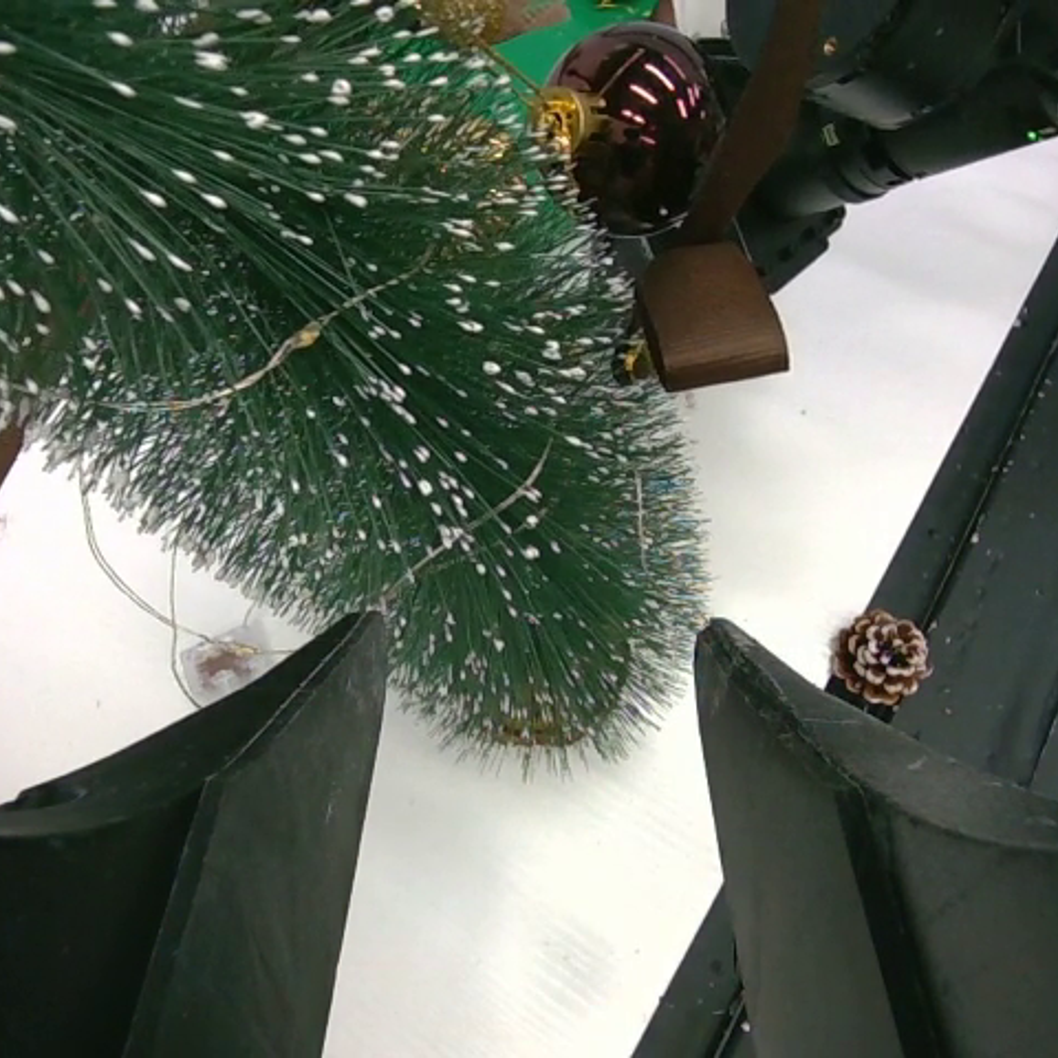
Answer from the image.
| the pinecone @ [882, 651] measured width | 3.8 cm |
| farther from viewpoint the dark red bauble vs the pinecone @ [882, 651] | the pinecone |
